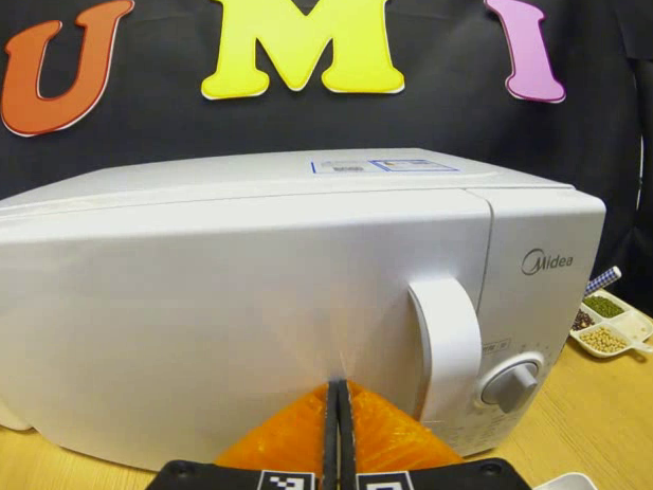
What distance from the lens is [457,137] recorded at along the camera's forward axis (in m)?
0.55

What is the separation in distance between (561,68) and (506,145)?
272 mm

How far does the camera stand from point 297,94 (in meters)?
0.50

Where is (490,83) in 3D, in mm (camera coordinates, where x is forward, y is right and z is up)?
(519, 308, 349)

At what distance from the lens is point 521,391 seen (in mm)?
134

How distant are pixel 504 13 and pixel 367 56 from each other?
34.1 cm

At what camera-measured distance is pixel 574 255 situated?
0.12 meters

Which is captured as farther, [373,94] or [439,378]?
[373,94]

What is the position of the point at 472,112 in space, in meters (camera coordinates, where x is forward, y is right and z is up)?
(0.535, 0.265, 0.275)

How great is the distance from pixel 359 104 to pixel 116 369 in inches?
21.12

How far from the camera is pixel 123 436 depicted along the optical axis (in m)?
0.14

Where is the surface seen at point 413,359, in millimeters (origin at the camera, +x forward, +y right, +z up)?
(133, 36, -55)

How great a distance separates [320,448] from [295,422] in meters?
0.02

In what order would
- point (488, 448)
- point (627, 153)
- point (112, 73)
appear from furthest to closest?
point (627, 153) > point (112, 73) > point (488, 448)

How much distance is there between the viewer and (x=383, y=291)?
11.8cm

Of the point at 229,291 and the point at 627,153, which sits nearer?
the point at 229,291

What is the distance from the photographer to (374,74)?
1.666ft

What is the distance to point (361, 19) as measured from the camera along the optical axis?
0.47m

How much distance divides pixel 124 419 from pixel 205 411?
0.185 feet

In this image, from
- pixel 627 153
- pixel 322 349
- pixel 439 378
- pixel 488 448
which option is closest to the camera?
pixel 439 378

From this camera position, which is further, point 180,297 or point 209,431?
point 209,431

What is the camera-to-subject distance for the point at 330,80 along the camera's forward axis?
1.646ft

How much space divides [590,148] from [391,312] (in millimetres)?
762
